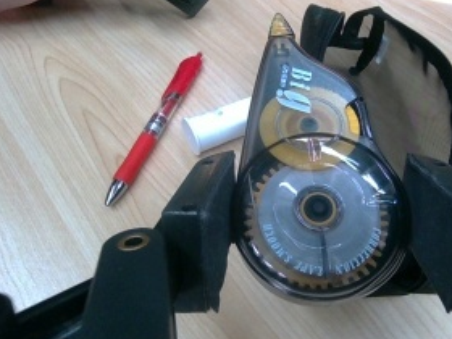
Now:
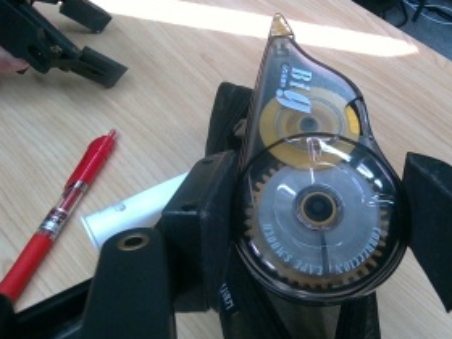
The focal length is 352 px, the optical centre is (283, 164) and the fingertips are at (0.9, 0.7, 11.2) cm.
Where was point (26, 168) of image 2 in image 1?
[125, 82]
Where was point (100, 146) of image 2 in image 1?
[189, 65]
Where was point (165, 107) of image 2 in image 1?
[243, 37]
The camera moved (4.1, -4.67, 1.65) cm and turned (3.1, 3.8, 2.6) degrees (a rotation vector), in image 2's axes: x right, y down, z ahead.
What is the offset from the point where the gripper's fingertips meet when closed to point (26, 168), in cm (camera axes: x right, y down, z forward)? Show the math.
Same point in image 1: (125, 82)
Lens distortion: small
With the camera's turn undone = (125, 82) rotated by (-3.1, -3.8, -2.6) degrees = (95, 107)
Parallax in x = 95 − 26 = 69 px
Pixels from centre = 95 − 283 = -188 px
Depth = (focal length × move right − pixels from centre × move ahead) / parallax = (352 × 4.1 − (-188) × 1.65) / 69 = (1443.2 − (-310.2)) / 69 = 1753.4 / 69 = 25.4 cm
Right of the camera ≈ -18.7 cm
Down from the camera ≈ 0.3 cm
From the fingertips = (right, down, depth) − fingertips = (-18.7, 0.3, 25.4) − (0.9, 0.7, 11.2) = (-19.6, -0.4, 14.2) cm
Between the fingers? no
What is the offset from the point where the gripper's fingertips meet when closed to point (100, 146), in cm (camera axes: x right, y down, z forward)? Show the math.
Same point in image 1: (189, 65)
Lens distortion: small
With the camera's turn undone = (189, 65) rotated by (-3.1, -3.8, -2.6) degrees = (161, 88)
Parallax in x = 161 − 100 = 61 px
Pixels from centre = 161 − 283 = -122 px
Depth = (focal length × move right − pixels from centre × move ahead) / parallax = (352 × 4.1 − (-122) × 1.65) / 61 = (1443.2 − (-201.3)) / 61 = 1644.5 / 61 = 27.0 cm
Right of the camera = (x − centre x) × depth / focal length = (100 − 283) × 27.0 / 352 = -14.0 cm
Down from the camera = (y − centre y) × depth / focal length = (146 − 164) × 27.0 / 352 = -1.4 cm
From the fingertips = (right, down, depth) − fingertips = (-14.0, -1.4, 27.0) − (0.9, 0.7, 11.2) = (-14.9, -2.1, 15.8) cm
Between the fingers? no
